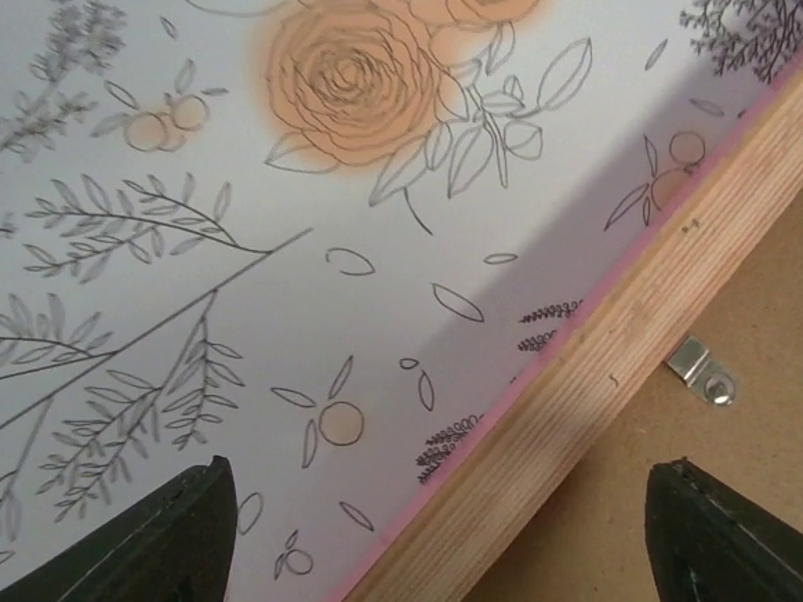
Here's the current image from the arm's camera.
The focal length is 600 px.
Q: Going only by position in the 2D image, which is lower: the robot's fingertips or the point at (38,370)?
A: The robot's fingertips are lower in the 2D image.
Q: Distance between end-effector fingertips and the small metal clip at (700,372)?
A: Looks like 5.8 centimeters.
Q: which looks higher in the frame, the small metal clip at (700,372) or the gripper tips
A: The small metal clip at (700,372) is higher in the frame.
